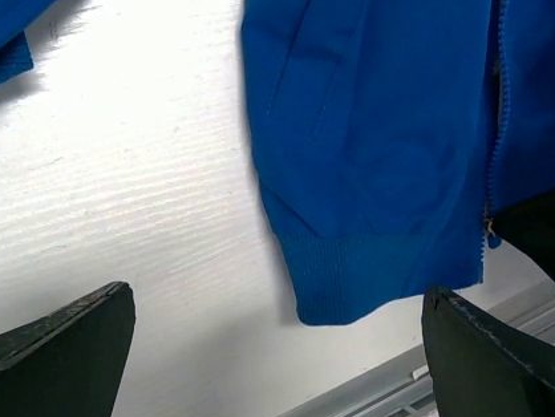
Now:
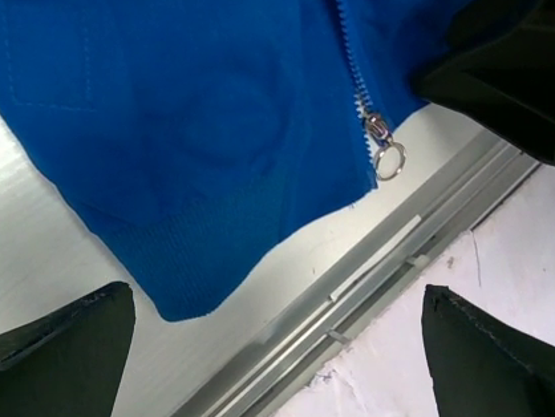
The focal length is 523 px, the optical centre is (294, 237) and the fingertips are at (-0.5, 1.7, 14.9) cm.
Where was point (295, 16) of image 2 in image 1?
[474, 121]
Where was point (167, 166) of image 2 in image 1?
[353, 197]
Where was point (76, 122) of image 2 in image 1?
[300, 148]
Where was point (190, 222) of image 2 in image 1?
[354, 246]
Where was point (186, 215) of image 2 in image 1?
[353, 239]
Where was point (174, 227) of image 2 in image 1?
[342, 246]
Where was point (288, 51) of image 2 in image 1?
[463, 143]
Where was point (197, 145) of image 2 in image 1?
[377, 189]
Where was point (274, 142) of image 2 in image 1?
[429, 208]
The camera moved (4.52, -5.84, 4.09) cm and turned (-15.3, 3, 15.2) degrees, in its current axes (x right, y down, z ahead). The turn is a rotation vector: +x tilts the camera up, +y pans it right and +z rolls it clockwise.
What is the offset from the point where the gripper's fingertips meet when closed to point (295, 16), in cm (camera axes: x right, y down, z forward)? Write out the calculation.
In image 1: (474, 121)
Lens distortion: small
Without the rotation = (474, 121) rotated by (15.3, -3, -15.2) degrees = (403, -80)
Parallax in x = 403 - 295 = 108 px
Pixels from centre = 403 - 294 = 109 px
Depth = (focal length * move right - pixels from centre * move ahead) / parallax = (523 * 4.52 - 109 * 4.09) / 108 = (2363.96 - 445.81) / 108 = 1918.15 / 108 = 17.8 cm
Right of the camera = (x - centre x) * depth / focal length = (295 - 294) * 17.8 / 523 = 0.0 cm
Down from the camera = (y - centre y) * depth / focal length = (16 - 237) * 17.8 / 523 = -7.5 cm
Offset = (right, down, depth) - fingertips = (0.0, -7.5, 17.8) - (-0.5, 1.7, 14.9) = (0.5, -9.2, 2.9) cm
Is that point where the fingertips would close? no
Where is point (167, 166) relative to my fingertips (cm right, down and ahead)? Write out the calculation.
In image 1: (353, 197)
Lens distortion: small
Without the rotation = (353, 197) rotated by (15.3, -3, -15.2) degrees = (296, 41)
Parallax in x = 296 - 167 = 129 px
Pixels from centre = 296 - 294 = 2 px
Depth = (focal length * move right - pixels from centre * move ahead) / parallax = (523 * 4.52 - 2 * 4.09) / 129 = (2363.96 - 8.18) / 129 = 2355.78 / 129 = 18.3 cm
Right of the camera = (x - centre x) * depth / focal length = (167 - 294) * 18.3 / 523 = -4.4 cm
Down from the camera = (y - centre y) * depth / focal length = (166 - 237) * 18.3 / 523 = -2.5 cm
Offset = (right, down, depth) - fingertips = (-4.4, -2.5, 18.3) - (-0.5, 1.7, 14.9) = (-3.9, -4.2, 3.4) cm
Is that point where the fingertips would close? no
